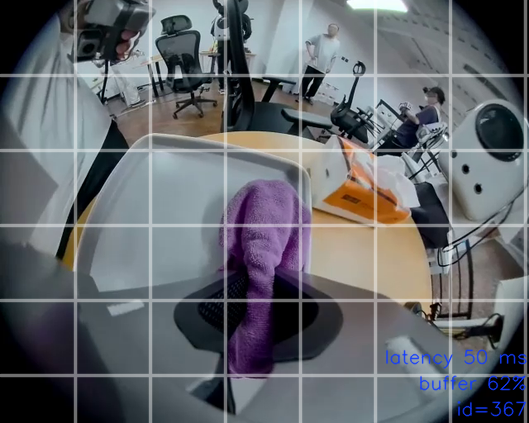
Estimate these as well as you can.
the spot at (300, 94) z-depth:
231 cm
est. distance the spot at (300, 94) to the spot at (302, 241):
362 cm
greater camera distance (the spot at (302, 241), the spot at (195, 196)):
the spot at (195, 196)
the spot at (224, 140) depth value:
21 cm
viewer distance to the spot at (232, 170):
16 cm
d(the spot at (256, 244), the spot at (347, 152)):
16 cm
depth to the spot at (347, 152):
13 cm
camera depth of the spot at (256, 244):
10 cm
